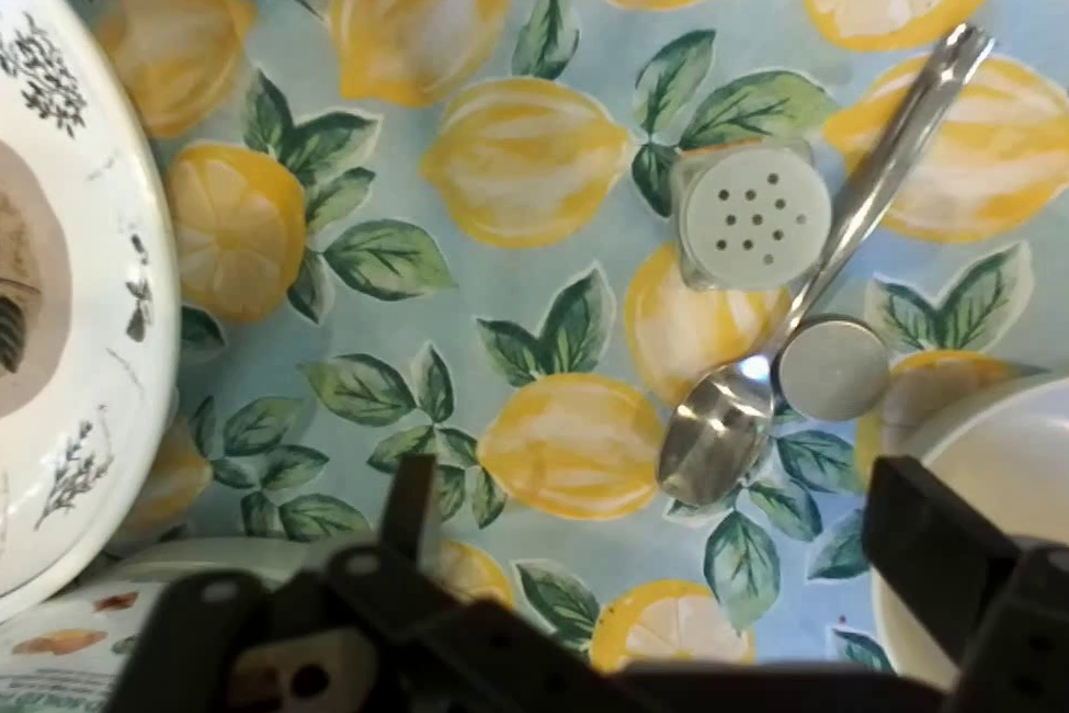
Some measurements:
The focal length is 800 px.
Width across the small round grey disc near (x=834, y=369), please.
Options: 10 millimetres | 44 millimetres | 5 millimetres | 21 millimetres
44 millimetres
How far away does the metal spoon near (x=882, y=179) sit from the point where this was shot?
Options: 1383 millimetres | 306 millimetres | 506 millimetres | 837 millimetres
306 millimetres
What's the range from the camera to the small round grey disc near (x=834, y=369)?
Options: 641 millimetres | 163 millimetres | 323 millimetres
323 millimetres
